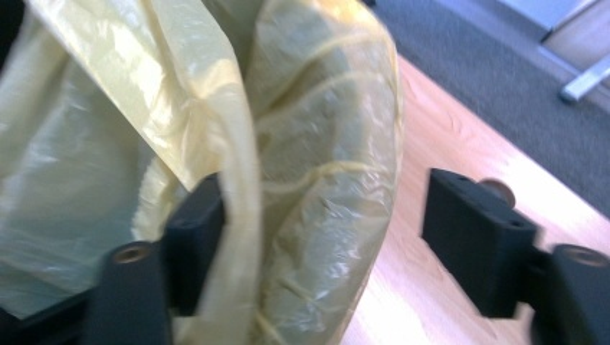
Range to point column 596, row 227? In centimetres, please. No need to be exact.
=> 37 cm.
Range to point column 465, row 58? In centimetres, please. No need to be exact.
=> 138 cm.
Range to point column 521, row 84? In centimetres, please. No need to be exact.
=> 131 cm.
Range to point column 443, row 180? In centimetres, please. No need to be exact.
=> 9 cm.
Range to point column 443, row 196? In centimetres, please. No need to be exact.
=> 9 cm.
